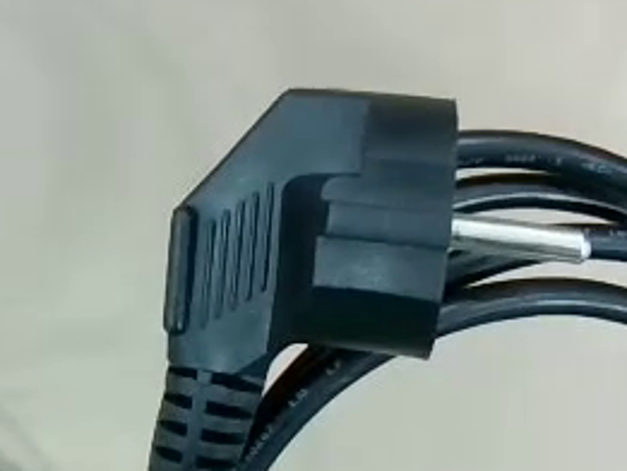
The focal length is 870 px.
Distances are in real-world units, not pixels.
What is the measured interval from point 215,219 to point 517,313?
0.167 feet

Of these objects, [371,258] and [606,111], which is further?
[606,111]

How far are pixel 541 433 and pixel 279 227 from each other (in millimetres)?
252

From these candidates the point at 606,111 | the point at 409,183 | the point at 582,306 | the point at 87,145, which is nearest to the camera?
the point at 409,183

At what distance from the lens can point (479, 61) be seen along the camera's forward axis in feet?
0.998

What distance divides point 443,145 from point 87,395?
0.213 metres

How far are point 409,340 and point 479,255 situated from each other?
0.019 meters

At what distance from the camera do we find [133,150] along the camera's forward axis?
0.285 metres

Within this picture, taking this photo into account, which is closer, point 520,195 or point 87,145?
point 520,195

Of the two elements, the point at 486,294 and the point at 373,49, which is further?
the point at 373,49

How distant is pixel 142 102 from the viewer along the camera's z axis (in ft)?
0.928

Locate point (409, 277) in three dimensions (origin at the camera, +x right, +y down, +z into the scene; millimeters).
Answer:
(13, 5, 118)

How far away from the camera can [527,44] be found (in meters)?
0.307

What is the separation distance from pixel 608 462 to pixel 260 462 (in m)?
0.261

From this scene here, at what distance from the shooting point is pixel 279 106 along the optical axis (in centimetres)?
12.0

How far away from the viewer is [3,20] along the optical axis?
26.8cm

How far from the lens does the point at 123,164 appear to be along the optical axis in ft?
0.935

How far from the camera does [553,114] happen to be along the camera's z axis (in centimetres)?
31.3

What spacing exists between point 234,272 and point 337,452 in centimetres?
21.6

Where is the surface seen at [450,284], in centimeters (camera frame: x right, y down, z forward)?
(2.1, 0.7, 13.3)

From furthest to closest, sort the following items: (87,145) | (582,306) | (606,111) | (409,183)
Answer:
(606,111)
(87,145)
(582,306)
(409,183)

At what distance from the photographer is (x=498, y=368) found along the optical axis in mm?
327

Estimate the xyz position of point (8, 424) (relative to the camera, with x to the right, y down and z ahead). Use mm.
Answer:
(-109, 67, 291)
